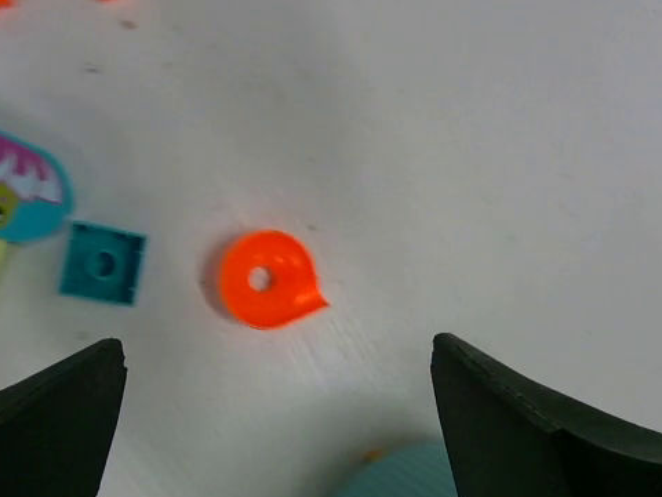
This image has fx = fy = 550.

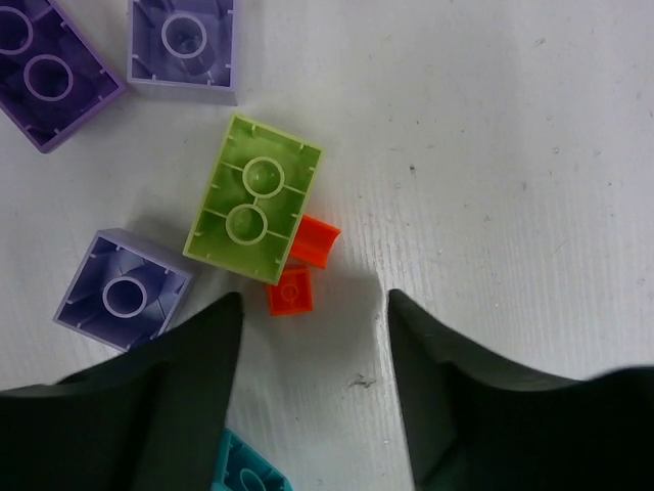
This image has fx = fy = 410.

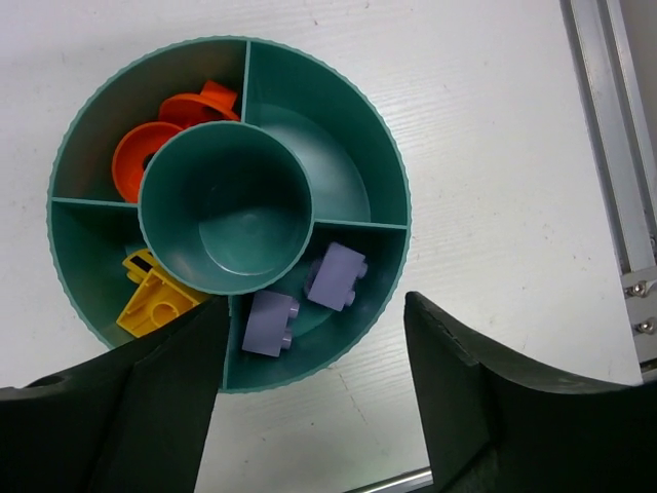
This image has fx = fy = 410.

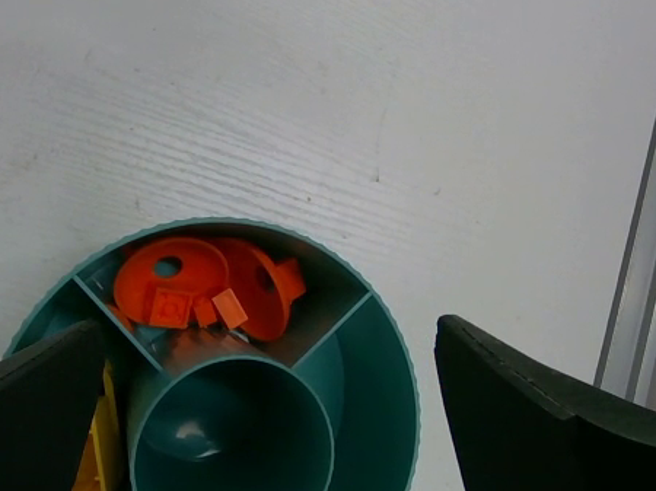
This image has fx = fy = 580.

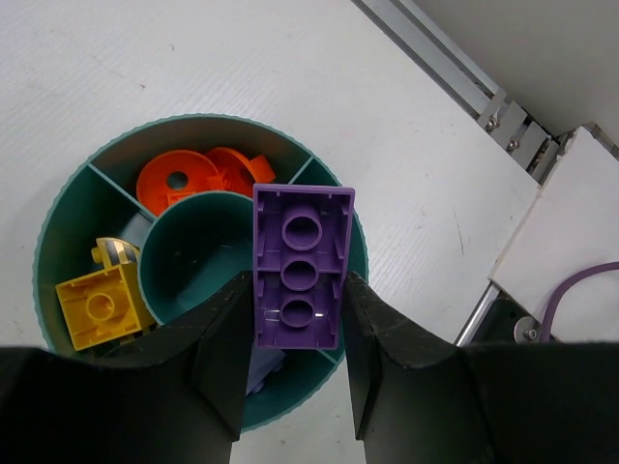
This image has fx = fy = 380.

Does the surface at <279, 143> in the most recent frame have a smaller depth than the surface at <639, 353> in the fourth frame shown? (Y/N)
Y
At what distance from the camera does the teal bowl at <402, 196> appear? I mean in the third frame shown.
roughly 18.2cm
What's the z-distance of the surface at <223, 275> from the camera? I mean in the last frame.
roughly 25.4cm
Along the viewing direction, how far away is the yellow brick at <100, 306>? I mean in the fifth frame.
roughly 17.8cm
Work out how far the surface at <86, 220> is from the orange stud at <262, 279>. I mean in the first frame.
roughly 8.6cm
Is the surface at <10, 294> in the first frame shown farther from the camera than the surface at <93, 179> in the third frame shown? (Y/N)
Y
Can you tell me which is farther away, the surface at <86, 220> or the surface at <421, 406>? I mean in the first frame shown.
the surface at <421, 406>
